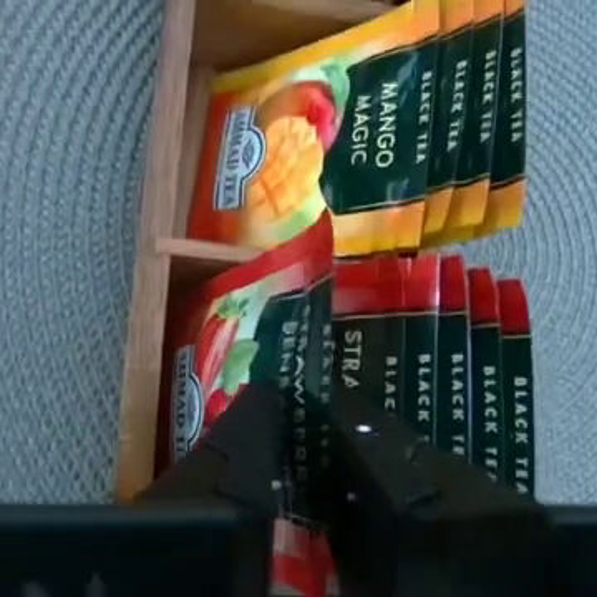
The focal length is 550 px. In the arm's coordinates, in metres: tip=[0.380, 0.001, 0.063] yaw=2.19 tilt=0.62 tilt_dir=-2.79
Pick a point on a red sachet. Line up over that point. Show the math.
Red sachet: pixel (292, 359)
Spot straight below the gripper: (242, 409)
Error right in the image ≈ -0.003 m
Error up in the image ≈ 0.006 m
Image right, in the arm's axes = (cos(yaw), sin(yaw)) = (cos(2.19), sin(2.19)) = (-0.580, 0.814)
Image up, in the arm's axes = (-sin(yaw), cos(yaw)) = (-0.814, -0.580)
Move = error right × image right + error up × image up = -0.003 × (-0.580, 0.814) + 0.006 × (-0.814, -0.580) = (-0.003, -0.006) m
Target = tip + move = (0.380, 0.001) + (-0.003, -0.006) = (0.377, -0.005) m
Length of the move = √((-0.003)² + (-0.006)²) = 0.007 m
Lined up already (within 0.02 m)? 0.007 < 0.02, so yes
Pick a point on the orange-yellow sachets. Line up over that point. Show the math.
Orange-yellow sachets: pixel (388, 141)
Spot straight below the gripper: (242, 409)
Error right in the image ≈ 0.021 m
Error up in the image ≈ 0.056 m
Image right, in the arm's axes = (cos(yaw), sin(yaw)) = (cos(2.19), sin(2.19)) = (-0.580, 0.814)
Image up, in the arm's axes = (-sin(yaw), cos(yaw)) = (-0.814, -0.580)
Move = error right × image right + error up × image up = 0.021 × (-0.580, 0.814) + 0.056 × (-0.814, -0.580) = (-0.058, -0.015) m
Target = tip + move = (0.380, 0.001) + (-0.058, -0.015) = (0.322, -0.014) m
Length of the move = √((-0.058)² + (-0.015)²) = 0.060 m
Lined up already (within 0.02 m)? 0.060 ≥ 0.02, so no
